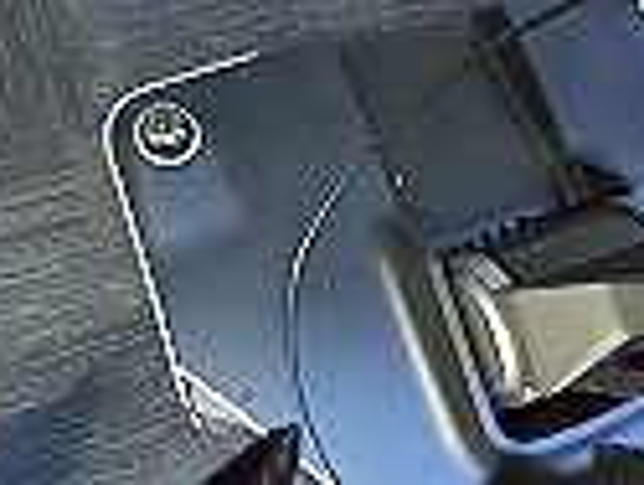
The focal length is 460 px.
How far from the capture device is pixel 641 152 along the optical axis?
1.536ft

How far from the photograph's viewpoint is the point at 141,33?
0.715 m

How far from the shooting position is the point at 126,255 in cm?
68.0

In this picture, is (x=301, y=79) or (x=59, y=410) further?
(x=59, y=410)

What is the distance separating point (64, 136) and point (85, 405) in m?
0.380

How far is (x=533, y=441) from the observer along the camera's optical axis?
0.372 meters

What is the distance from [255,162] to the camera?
1.405 ft

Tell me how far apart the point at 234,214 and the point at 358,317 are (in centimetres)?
14.3

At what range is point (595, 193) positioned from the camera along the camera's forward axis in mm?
450

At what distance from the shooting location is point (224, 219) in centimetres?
41.6

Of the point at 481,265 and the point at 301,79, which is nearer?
the point at 481,265

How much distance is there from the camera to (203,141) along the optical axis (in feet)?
1.397

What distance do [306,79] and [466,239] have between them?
222 millimetres

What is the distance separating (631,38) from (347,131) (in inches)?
13.59

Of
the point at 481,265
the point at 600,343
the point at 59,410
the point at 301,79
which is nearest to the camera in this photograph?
the point at 600,343

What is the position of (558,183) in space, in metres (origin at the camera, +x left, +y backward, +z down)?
(-0.254, -0.478, -0.064)

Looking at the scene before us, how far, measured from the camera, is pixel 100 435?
65.0 centimetres

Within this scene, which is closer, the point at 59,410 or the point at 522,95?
the point at 522,95

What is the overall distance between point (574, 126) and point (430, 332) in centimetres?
27.4

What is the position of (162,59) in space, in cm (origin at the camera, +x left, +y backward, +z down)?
(23.7, -71.4, -27.3)

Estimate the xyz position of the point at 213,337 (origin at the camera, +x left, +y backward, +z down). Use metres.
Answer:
(0.091, -0.396, 0.081)

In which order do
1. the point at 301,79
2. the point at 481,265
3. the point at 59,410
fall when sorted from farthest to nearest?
the point at 59,410 → the point at 301,79 → the point at 481,265
